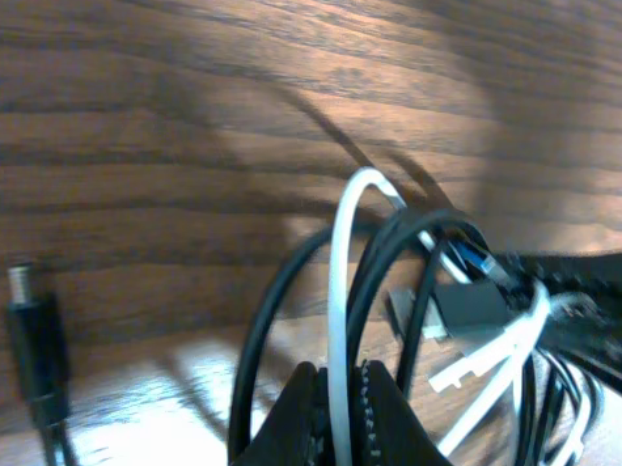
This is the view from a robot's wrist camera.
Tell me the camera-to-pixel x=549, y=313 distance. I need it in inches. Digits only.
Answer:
4.7
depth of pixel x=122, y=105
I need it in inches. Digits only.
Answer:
3.6
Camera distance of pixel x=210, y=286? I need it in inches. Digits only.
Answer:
4.1
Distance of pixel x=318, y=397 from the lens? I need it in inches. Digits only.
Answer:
3.2
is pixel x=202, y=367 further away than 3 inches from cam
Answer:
Yep
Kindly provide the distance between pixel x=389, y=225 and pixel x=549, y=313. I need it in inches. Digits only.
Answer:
2.1
